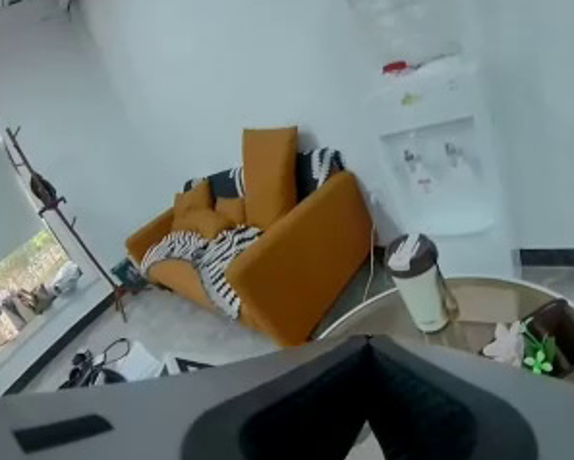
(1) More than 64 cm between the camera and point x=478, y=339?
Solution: No
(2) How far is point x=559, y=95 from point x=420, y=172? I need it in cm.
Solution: Around 48.0 cm
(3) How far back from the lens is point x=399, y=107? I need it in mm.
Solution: Around 600 mm
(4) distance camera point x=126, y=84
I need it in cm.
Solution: Around 218.2 cm
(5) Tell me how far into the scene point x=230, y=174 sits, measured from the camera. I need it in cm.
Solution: Around 179.1 cm
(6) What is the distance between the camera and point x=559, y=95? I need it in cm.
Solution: Around 51.9 cm
